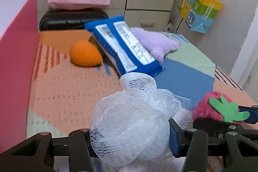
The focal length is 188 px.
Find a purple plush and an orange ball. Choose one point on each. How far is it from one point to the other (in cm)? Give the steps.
Purple plush: at (154, 40), depth ≈ 32.9 cm
Orange ball: at (83, 53), depth ≈ 27.6 cm
Offset in the image plane ≈ 11.6 cm
Depth offset = 32.9 − 27.6 = 5.3 cm
Distance = √(offset in the image plane² + depth offset²) = √(11.6² + 5.3²) = 12.8 cm
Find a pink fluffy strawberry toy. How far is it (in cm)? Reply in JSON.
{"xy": [209, 104], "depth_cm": 17.4}
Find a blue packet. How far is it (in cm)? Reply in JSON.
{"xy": [126, 46], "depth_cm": 29.6}
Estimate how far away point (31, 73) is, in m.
0.243
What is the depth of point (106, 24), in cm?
29.7
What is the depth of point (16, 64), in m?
0.156
